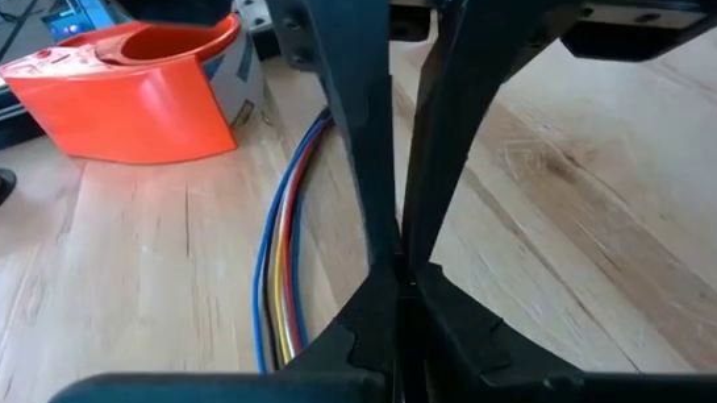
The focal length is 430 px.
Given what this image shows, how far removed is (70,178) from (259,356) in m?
0.21

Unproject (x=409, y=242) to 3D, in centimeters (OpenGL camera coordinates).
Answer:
(1.3, -1.1, -11.1)

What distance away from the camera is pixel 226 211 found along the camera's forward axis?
0.23 meters

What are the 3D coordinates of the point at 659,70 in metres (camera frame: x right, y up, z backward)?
(0.177, 0.077, -0.246)

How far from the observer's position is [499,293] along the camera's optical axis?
16.7 centimetres

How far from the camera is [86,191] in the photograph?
0.895 ft

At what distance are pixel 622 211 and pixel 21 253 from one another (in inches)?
12.31

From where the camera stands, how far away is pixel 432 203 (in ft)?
0.36

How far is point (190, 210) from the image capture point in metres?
0.24

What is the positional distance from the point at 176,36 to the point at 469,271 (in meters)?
0.25

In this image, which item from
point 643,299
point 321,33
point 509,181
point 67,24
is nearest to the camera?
point 321,33

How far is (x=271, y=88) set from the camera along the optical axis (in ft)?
1.04

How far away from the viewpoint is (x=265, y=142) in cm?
27.1

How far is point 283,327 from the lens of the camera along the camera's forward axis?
0.573ft

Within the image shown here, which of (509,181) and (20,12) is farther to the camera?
(20,12)

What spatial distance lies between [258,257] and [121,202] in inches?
4.39

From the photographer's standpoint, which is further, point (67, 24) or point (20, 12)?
point (20, 12)
